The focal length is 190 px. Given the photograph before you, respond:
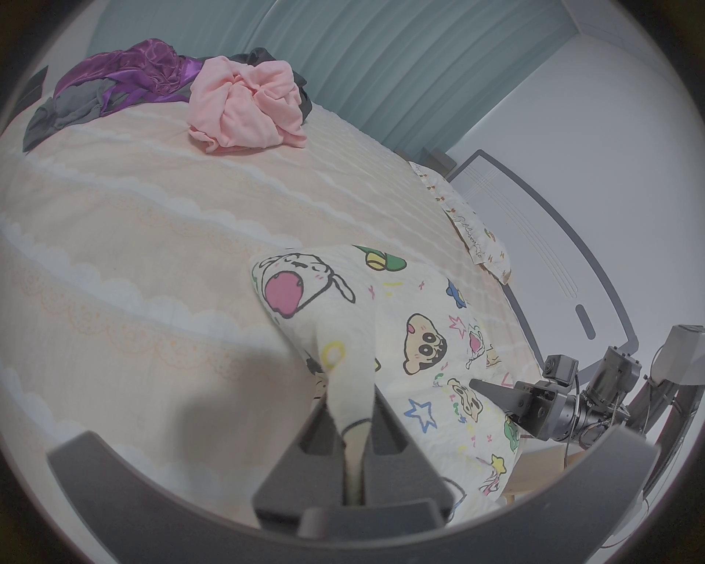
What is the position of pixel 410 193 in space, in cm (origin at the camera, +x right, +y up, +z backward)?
(18.9, 28.5, -56.2)

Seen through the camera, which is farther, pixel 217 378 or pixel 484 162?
pixel 484 162

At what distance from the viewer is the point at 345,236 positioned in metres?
0.20

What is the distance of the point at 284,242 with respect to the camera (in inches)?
5.85

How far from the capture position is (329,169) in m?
0.28

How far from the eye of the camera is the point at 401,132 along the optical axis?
122.7 cm

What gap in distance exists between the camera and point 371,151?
2.066ft

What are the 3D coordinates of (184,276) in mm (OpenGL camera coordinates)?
(-98, 3, -90)

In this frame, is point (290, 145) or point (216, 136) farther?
point (290, 145)

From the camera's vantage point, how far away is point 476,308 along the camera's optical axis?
1.151 ft

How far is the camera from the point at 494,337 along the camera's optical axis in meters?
0.34

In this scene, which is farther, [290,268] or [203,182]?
[203,182]

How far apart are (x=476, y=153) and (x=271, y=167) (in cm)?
152.6

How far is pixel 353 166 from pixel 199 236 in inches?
14.08

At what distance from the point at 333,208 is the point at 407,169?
33.82 inches

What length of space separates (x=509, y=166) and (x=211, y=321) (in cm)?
151.0

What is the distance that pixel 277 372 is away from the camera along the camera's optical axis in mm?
96

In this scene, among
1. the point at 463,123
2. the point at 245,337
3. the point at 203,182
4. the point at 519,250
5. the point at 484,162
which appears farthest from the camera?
the point at 463,123

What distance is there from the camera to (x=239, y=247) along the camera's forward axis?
12.2 centimetres

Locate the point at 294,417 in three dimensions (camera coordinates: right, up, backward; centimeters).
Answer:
(-3.1, -7.3, -8.7)

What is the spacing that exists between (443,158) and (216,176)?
1.67 meters

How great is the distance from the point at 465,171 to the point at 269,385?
1.56 m

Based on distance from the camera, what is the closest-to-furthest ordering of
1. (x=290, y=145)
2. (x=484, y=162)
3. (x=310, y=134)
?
(x=290, y=145) < (x=310, y=134) < (x=484, y=162)
